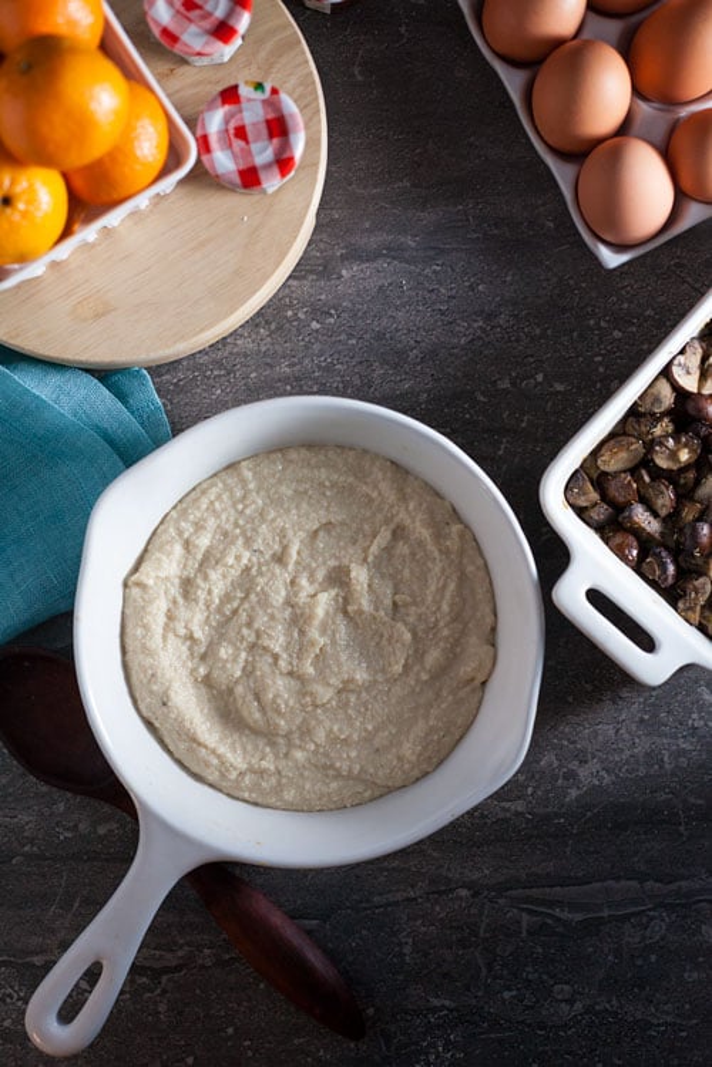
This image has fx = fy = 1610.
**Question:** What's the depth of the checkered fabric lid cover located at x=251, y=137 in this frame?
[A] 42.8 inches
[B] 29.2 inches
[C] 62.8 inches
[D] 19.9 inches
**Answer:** [B] 29.2 inches

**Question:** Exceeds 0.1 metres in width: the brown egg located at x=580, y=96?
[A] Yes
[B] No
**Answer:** [B] No

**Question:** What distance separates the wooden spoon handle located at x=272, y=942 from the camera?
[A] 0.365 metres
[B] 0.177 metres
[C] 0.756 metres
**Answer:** [C] 0.756 metres

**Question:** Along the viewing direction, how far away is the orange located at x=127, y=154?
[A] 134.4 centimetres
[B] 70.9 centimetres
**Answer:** [B] 70.9 centimetres

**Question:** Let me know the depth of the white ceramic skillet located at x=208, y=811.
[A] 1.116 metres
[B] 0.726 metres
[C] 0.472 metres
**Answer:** [B] 0.726 metres

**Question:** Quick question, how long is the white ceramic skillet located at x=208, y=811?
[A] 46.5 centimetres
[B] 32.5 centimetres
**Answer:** [B] 32.5 centimetres

